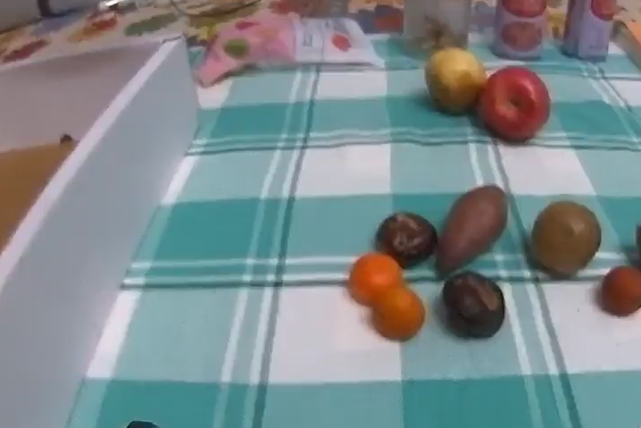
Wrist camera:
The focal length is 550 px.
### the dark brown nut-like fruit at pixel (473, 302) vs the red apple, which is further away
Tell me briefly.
It's the red apple.

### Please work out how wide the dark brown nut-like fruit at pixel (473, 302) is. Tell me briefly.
I'd put it at 36 millimeters.

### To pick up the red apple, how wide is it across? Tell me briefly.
Probably around 66 millimeters.

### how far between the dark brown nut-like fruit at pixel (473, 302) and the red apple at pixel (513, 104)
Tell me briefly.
They're about 240 millimeters apart.

